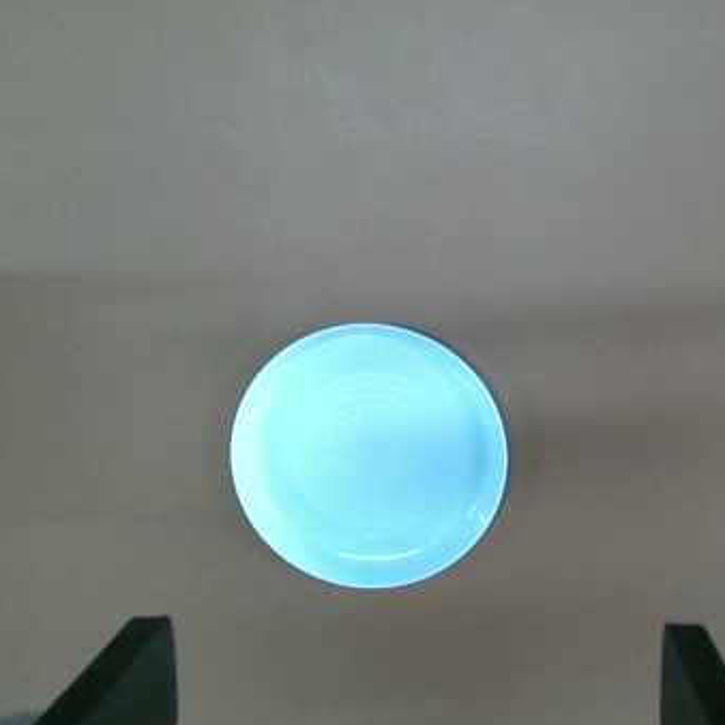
Where does the plate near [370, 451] sit, left or right, with respect to the gripper?

left

After going 300 mm forward, am I still short of the plate? True or false?

True

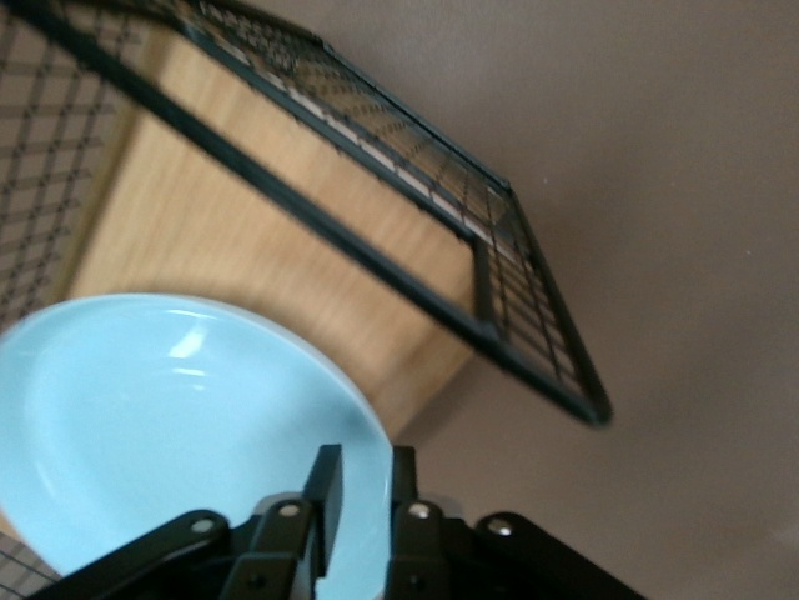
Where does the plate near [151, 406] sit, left or right, with respect to the gripper?

left

After going 10 mm forward, am I still short of the plate? True or false?

True

